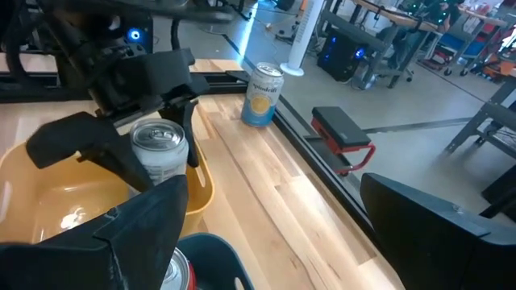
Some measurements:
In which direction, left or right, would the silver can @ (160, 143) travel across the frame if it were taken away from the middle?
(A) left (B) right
A
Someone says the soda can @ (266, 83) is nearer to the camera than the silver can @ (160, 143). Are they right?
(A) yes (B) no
B
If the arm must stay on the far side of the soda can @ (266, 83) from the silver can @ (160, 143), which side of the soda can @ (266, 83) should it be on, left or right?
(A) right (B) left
A
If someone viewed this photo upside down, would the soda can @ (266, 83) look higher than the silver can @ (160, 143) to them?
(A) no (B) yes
A
